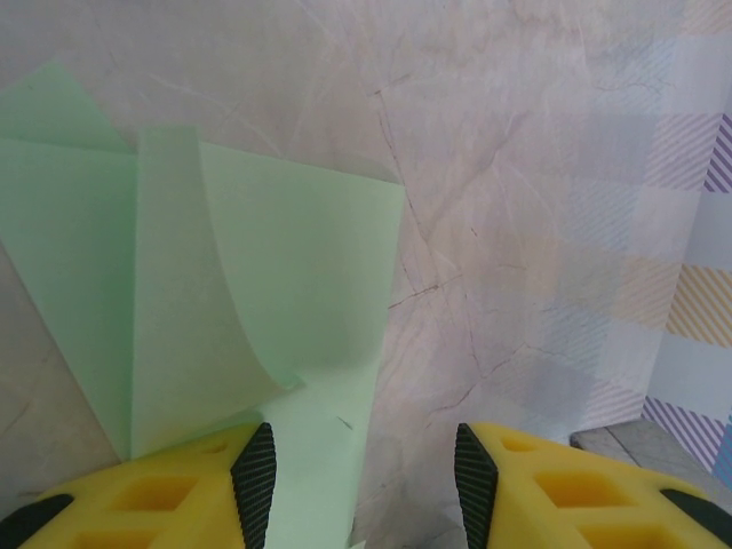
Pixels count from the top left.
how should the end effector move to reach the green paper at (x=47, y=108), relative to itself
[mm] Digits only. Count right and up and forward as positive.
(-40, 67, -8)
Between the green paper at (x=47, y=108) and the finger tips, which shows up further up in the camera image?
the green paper at (x=47, y=108)
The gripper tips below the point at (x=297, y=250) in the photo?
yes
